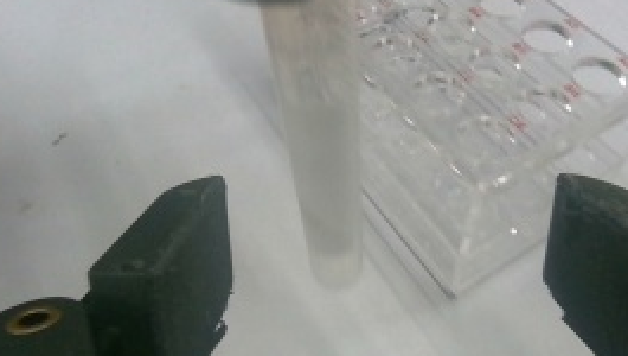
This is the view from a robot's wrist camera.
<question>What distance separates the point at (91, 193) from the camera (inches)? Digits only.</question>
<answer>9.8</answer>
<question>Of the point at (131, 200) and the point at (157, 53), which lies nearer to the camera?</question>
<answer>point at (131, 200)</answer>
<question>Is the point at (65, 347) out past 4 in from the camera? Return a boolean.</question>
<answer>False</answer>
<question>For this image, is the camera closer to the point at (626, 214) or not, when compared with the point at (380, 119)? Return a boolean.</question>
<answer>True</answer>
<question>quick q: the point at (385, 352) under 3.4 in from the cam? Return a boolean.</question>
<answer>False</answer>
